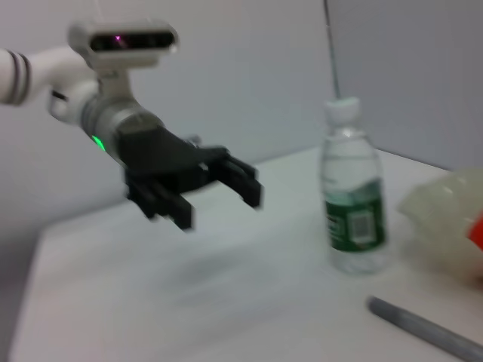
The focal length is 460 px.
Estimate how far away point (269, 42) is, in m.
0.841
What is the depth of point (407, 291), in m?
0.424
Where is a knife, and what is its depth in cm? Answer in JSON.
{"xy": [423, 328], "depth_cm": 35.8}
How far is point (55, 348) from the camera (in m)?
0.448
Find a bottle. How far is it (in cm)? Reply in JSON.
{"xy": [352, 204], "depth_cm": 43.4}
